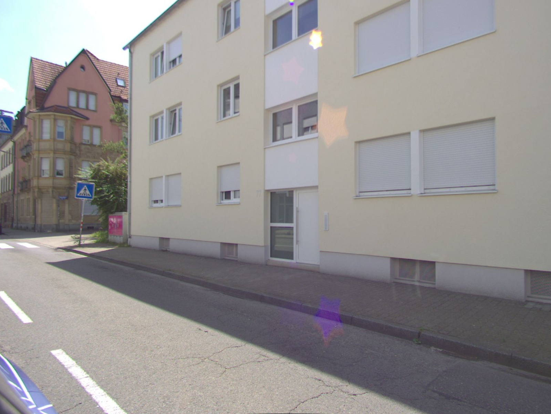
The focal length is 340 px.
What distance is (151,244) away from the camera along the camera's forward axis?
15.5 meters

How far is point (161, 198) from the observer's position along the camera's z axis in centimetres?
1507

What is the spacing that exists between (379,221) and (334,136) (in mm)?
2345

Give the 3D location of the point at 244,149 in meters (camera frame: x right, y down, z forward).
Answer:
(-0.96, -1.75, 10.83)

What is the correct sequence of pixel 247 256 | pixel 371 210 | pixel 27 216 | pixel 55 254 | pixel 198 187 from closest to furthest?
pixel 371 210 → pixel 247 256 → pixel 198 187 → pixel 55 254 → pixel 27 216

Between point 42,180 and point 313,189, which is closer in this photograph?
point 313,189

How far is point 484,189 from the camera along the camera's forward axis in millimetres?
6100

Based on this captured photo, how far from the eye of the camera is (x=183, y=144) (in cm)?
1356

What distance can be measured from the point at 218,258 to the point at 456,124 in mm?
8226

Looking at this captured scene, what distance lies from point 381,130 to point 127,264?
868 centimetres

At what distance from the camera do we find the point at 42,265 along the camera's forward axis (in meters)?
11.8

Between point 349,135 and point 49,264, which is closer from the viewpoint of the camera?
point 349,135

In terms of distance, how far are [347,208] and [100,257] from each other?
33.1 feet

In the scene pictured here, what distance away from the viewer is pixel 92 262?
1275 cm

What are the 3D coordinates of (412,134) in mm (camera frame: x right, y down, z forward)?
(2866, -1460, 7044)

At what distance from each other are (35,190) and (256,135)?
100 feet

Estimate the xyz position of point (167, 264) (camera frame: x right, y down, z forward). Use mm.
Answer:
(-3465, 1815, 11284)

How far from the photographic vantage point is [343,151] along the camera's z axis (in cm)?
808

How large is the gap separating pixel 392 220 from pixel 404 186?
738 mm

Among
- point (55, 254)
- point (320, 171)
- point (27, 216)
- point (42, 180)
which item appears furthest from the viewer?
point (27, 216)

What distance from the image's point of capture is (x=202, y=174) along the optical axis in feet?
41.2

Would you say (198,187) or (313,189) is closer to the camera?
(313,189)

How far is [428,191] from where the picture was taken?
6.81 metres
